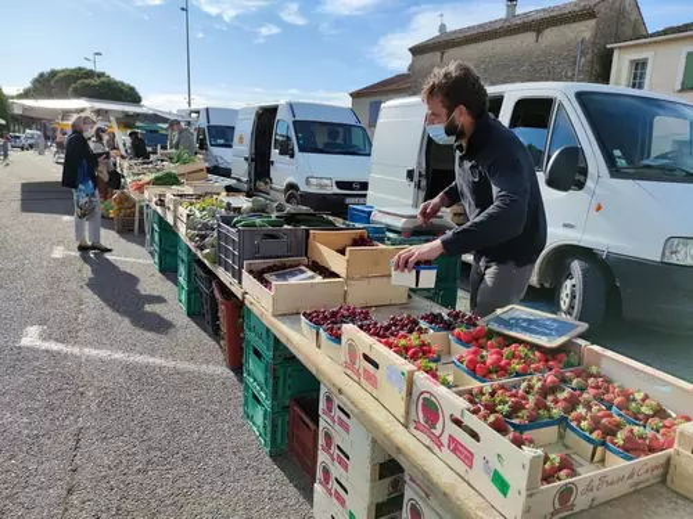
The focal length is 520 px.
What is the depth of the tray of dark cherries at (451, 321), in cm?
233.3
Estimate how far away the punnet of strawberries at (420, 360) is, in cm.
198.4
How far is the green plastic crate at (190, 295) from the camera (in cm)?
536.7
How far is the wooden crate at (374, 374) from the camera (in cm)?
183.3
